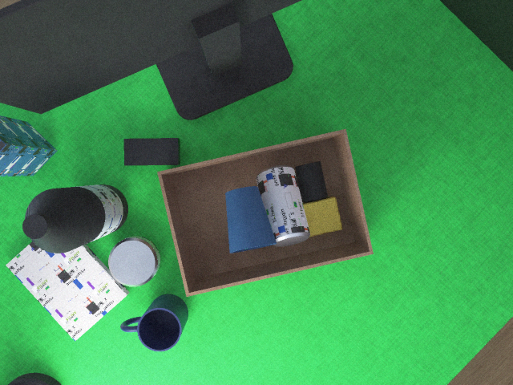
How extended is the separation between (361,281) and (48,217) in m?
0.55

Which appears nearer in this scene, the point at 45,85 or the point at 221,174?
the point at 45,85

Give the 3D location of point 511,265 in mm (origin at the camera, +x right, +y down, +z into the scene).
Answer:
(457, 130, 985)

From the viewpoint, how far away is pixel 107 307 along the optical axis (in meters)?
0.96

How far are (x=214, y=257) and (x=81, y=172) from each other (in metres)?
0.28

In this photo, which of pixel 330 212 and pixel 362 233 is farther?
pixel 330 212

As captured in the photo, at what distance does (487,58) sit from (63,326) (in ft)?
2.89

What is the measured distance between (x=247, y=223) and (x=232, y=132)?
0.684ft

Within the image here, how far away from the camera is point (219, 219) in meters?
0.97

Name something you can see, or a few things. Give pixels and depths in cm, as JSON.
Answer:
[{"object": "mug", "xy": [160, 323], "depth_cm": 97.7}, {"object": "cup", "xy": [248, 220], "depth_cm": 83.2}]

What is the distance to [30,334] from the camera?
3.212 feet

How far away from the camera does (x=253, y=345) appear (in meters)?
0.98

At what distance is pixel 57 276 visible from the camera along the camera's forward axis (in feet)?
3.14

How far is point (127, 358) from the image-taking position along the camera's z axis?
983 millimetres

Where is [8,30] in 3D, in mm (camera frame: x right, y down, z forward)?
(-224, -146, 496)

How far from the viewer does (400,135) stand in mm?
975

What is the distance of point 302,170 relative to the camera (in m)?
0.93

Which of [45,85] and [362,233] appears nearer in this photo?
[45,85]
